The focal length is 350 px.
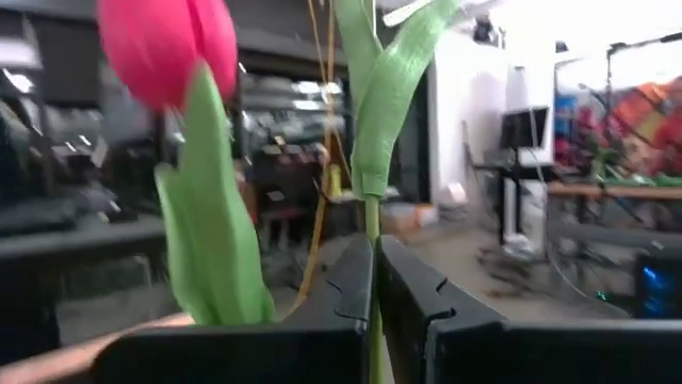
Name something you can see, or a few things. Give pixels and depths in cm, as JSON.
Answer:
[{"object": "long leaf", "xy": [396, 75], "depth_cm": 11.0}]

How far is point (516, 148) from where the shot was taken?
289.5 cm

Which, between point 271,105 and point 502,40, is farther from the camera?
point 502,40

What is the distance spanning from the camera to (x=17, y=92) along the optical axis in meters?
2.442

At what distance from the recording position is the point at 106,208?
0.886 metres

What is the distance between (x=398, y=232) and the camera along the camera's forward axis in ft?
15.587

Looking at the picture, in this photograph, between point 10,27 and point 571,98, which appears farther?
point 571,98

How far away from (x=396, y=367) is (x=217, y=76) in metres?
0.091

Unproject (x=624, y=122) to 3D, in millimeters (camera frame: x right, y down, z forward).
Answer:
(2573, -658, 3180)

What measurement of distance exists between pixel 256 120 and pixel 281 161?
5.107ft

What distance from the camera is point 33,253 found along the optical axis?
23.33 inches

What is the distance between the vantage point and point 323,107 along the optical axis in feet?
13.668

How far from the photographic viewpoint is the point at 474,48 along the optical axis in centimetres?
493.1

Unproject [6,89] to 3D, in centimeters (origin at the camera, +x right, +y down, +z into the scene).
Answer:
(-239.3, -72.7, 240.3)

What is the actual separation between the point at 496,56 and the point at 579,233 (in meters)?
3.460

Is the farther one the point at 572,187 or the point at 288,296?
the point at 288,296

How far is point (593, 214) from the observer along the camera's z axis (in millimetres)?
2483

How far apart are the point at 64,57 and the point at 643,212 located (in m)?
4.375
